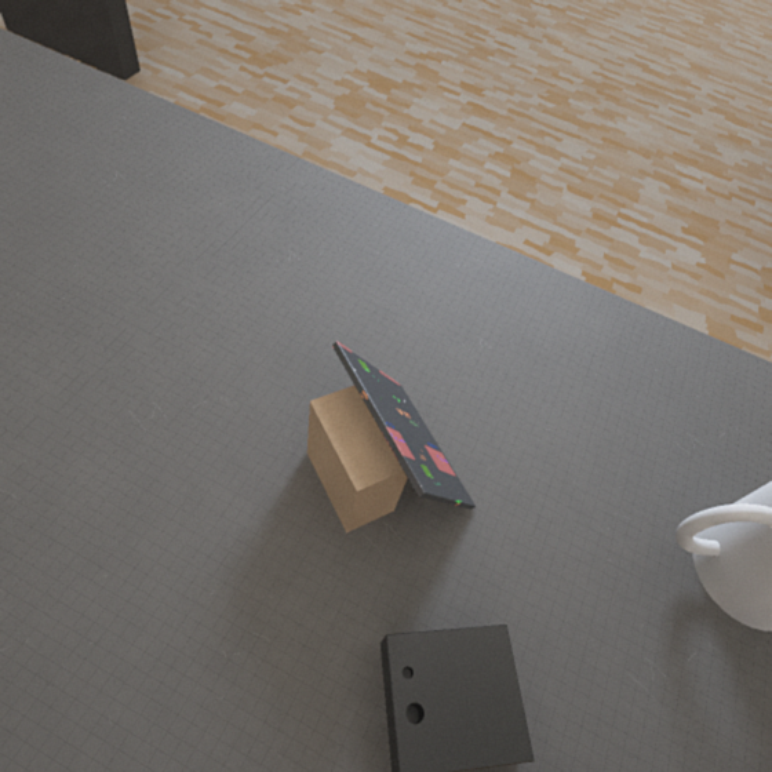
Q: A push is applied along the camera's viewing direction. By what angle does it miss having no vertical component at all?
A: Approximately 56°
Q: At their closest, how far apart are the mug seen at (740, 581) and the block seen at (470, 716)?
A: Approximately 12.3 cm
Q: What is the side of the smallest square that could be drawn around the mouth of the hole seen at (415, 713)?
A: Approximately 1.0 cm
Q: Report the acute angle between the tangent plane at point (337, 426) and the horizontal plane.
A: Approximately 0°
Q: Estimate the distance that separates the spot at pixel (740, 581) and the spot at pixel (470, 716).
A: Approximately 18.9 cm
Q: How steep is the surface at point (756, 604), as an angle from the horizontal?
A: Approximately 90°
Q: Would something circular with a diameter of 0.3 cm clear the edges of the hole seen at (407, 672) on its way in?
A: Yes
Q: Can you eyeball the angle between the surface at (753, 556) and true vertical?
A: Approximately 0°
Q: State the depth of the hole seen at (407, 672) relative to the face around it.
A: Approximately 0.8 cm
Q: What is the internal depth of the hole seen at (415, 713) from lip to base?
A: Approximately 1.6 cm
